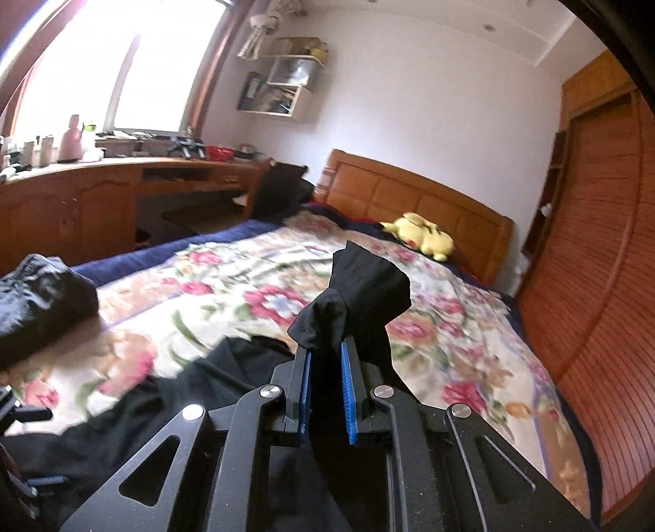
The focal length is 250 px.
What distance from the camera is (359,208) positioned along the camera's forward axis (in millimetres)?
1670

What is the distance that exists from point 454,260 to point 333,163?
3.504 feet

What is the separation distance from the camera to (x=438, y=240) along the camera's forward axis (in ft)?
4.933

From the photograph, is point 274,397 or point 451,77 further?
point 451,77

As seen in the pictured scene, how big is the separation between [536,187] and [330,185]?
4.921 ft

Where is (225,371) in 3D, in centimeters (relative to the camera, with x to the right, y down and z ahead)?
(-11.9, 11.3, 27.9)

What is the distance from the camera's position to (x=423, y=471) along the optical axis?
0.043 meters

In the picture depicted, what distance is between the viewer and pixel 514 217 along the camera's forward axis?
4.471 feet

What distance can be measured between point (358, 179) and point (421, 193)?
433 millimetres

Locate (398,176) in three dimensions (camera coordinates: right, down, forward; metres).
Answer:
(0.490, -0.677, 1.578)

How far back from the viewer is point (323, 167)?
174.8 centimetres

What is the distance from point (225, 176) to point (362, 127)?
1.013 m

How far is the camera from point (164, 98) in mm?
1080

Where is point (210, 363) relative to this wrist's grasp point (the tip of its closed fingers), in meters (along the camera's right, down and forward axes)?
(-0.143, 0.070, 0.156)

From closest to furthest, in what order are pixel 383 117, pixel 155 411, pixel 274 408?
1. pixel 274 408
2. pixel 155 411
3. pixel 383 117

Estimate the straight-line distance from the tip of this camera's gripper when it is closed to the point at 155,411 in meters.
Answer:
0.254

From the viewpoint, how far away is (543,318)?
83.3cm

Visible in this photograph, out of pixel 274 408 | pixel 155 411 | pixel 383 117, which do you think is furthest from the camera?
pixel 383 117

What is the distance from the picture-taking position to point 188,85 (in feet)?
3.825

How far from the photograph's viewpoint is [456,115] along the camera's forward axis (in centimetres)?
132.4

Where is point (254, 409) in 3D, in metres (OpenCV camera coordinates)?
(-0.020, 0.037, 0.064)

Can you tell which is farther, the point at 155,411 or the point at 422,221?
the point at 422,221

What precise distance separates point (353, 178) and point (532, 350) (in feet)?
4.890

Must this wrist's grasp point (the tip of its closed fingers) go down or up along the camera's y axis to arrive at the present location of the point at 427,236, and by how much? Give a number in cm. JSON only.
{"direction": "up", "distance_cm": 30.1}

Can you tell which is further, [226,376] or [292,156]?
[292,156]

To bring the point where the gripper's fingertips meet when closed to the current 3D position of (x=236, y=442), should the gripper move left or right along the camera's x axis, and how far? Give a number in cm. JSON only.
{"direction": "left", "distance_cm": 2.3}

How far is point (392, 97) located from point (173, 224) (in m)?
1.657
